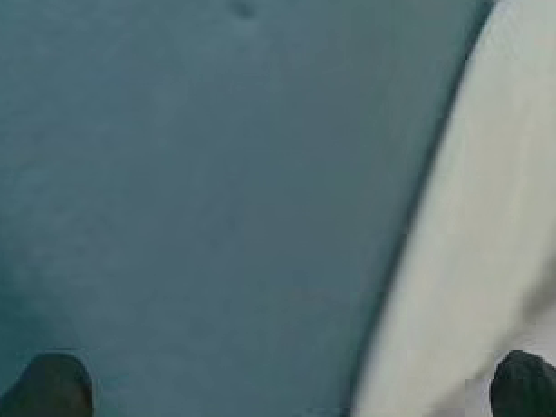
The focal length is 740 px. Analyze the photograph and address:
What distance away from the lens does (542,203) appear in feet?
2.09

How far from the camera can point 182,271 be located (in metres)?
0.35

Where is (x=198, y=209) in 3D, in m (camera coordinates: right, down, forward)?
(-0.039, 0.001, 0.360)

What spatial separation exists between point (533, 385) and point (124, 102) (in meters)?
0.25

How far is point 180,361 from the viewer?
350 mm

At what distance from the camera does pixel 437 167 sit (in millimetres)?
724

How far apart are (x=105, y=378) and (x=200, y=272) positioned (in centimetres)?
7.6

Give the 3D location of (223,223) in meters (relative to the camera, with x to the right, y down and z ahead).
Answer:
(-0.028, 0.008, 0.380)

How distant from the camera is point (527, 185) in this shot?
0.66 m

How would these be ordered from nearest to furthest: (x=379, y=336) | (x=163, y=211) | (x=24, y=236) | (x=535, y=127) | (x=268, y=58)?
(x=24, y=236) < (x=163, y=211) < (x=268, y=58) < (x=379, y=336) < (x=535, y=127)

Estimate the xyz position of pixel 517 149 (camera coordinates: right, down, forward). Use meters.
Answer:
(0.221, -0.054, 0.706)

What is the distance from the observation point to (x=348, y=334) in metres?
0.54

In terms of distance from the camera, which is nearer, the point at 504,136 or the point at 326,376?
the point at 326,376

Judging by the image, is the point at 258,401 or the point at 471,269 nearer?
the point at 258,401

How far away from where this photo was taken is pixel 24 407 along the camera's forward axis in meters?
0.09

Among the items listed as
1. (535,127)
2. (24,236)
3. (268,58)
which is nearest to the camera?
(24,236)

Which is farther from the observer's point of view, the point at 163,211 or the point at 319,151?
the point at 319,151

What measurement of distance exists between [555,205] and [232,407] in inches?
14.37

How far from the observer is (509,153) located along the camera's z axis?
707 mm

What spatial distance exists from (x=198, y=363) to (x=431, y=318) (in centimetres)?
26.0

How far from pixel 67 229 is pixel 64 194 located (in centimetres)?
1.4

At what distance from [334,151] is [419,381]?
175mm

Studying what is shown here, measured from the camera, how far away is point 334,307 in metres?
0.51
